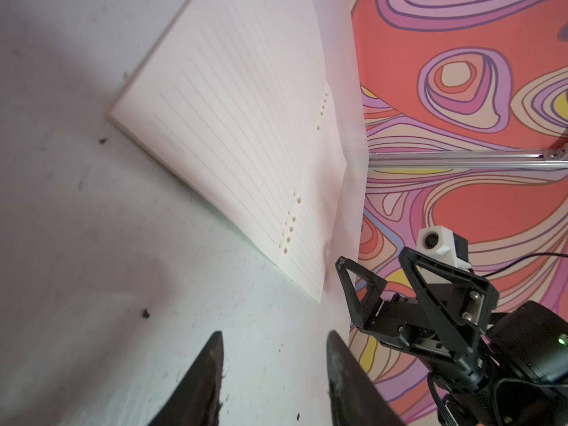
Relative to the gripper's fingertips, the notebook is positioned 2.5 cm left, 7.9 cm up and 7.2 cm forward.
